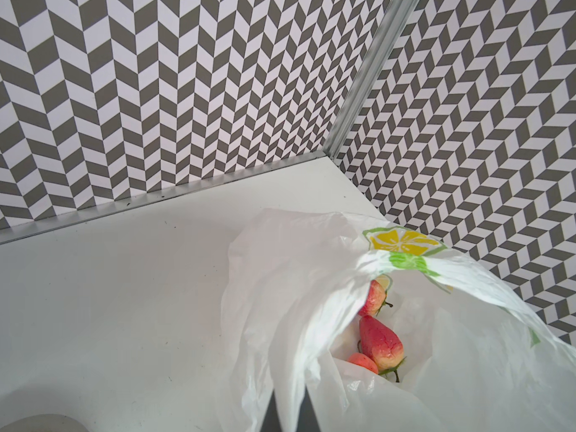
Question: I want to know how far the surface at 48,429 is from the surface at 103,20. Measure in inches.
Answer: 13.8 inches.

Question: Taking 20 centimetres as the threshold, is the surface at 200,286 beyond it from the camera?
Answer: Yes.

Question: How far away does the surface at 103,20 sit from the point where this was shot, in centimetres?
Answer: 28.0 centimetres.

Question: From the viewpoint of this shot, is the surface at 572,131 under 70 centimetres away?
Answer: Yes.

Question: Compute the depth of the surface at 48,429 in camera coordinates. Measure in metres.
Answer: 0.212 metres.

